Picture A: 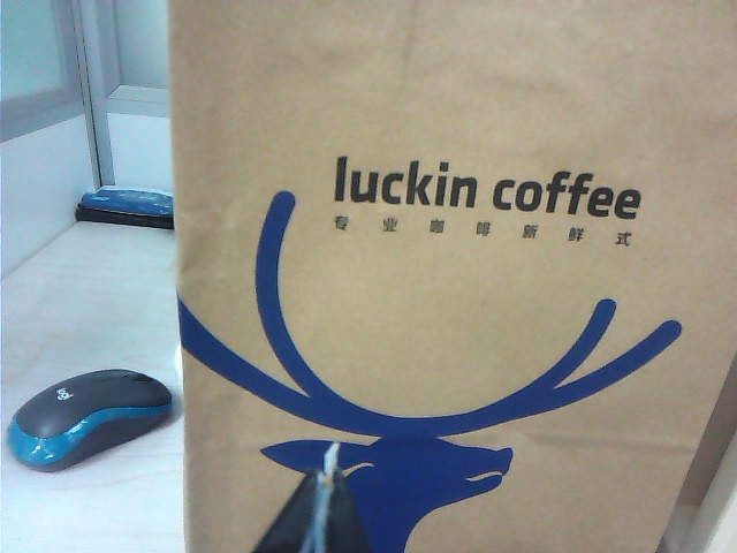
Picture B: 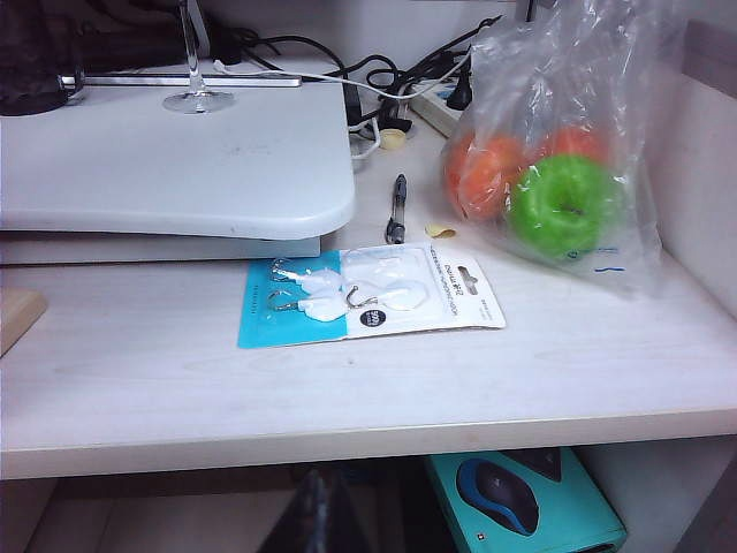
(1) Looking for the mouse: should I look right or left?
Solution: right
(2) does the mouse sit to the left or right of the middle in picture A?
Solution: left
